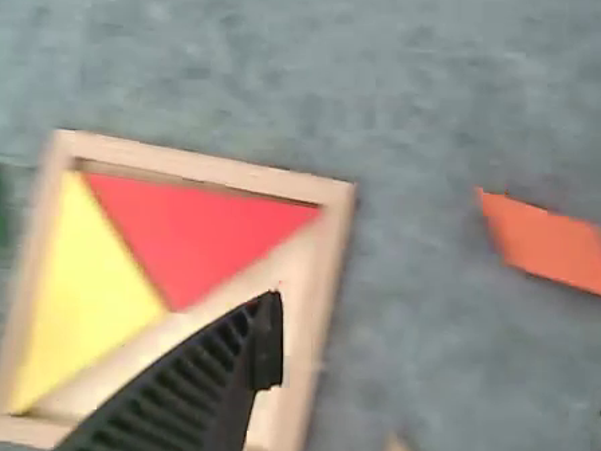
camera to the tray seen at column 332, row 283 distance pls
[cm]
Somewhere near 24.8 cm.
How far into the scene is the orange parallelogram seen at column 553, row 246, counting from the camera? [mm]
Roughly 247 mm from the viewpoint.
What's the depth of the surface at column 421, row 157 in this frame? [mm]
Its depth is about 254 mm.
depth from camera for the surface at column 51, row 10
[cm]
I'd say 26.1 cm.
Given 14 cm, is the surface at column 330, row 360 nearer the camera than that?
No
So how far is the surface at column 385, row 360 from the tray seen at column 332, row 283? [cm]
Roughly 3.9 cm in a straight line.
